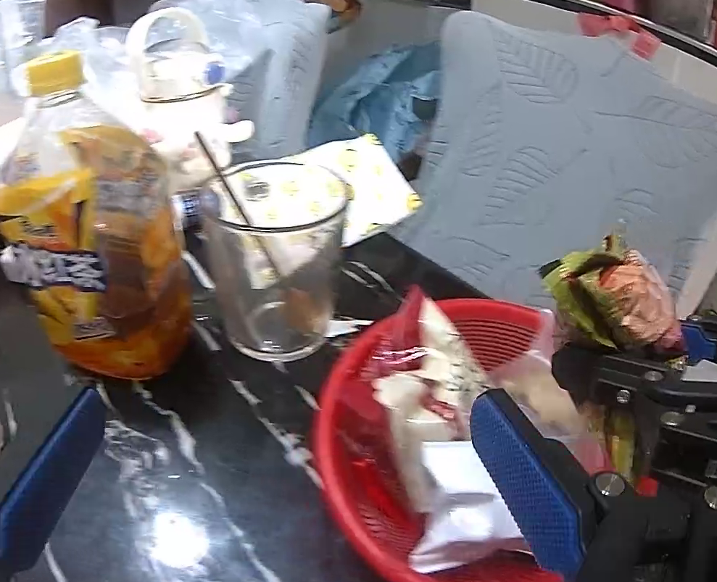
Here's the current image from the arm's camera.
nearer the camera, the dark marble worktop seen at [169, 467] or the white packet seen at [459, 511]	the white packet
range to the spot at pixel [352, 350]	22.6 cm
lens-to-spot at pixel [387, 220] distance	37.8 cm
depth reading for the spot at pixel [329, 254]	24.2 cm
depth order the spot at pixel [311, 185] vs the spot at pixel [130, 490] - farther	the spot at pixel [311, 185]
